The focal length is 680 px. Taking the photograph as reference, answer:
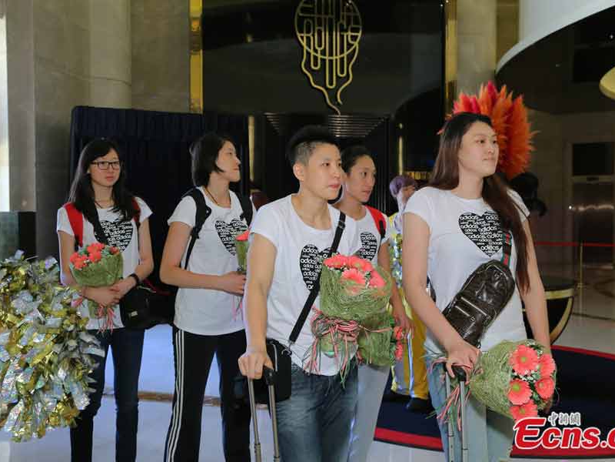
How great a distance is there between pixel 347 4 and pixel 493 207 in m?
8.70

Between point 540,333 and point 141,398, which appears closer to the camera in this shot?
point 540,333

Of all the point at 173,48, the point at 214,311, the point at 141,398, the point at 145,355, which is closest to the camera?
the point at 214,311

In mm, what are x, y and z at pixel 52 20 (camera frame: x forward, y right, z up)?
(8170, -3023, 2495)

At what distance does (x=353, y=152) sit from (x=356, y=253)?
1.41m

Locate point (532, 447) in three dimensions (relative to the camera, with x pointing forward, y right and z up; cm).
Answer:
(420, 139, -133)

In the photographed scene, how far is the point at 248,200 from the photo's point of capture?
3.50m

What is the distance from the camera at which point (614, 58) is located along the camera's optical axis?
10.3m

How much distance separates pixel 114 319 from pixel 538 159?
1675 cm

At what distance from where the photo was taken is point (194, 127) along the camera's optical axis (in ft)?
28.6

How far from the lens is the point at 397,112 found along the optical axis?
10699 millimetres

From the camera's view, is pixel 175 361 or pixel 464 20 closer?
pixel 175 361

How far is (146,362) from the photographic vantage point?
22.3 feet

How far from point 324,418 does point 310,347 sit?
0.27m

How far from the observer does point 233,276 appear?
3109 millimetres

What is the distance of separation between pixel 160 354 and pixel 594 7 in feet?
19.6

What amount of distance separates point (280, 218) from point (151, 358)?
5026 mm

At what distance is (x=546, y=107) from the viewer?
16.8 meters

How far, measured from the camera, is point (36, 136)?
7847 mm

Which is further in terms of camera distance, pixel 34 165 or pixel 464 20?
pixel 464 20

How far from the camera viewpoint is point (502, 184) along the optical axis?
2762mm

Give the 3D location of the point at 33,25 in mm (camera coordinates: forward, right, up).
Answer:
(7694, -3061, 2297)

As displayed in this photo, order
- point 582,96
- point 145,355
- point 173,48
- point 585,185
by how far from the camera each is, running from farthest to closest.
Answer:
1. point 585,185
2. point 582,96
3. point 173,48
4. point 145,355
